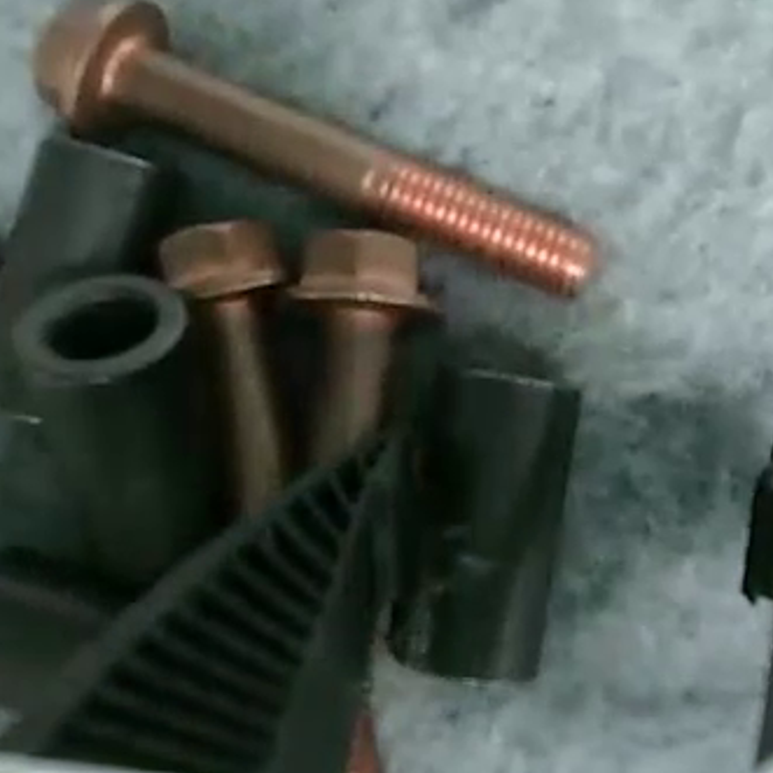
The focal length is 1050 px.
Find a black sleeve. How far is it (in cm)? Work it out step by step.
Location: (498, 524)
Edges: (459, 677), (505, 375)
Span in the image = sqrt((505 - 459)**2 + (677 - 375)**2) = 305 px
Actual span ~ 3.5 cm
Depth = focal length * actual span / span in the image = 1050 * 3.5 / 305 = 12.0 cm
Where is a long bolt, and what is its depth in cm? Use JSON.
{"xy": [307, 162], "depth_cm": 12.8}
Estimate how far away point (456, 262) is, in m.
0.134
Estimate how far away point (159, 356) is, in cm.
11.2
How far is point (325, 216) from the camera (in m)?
0.136
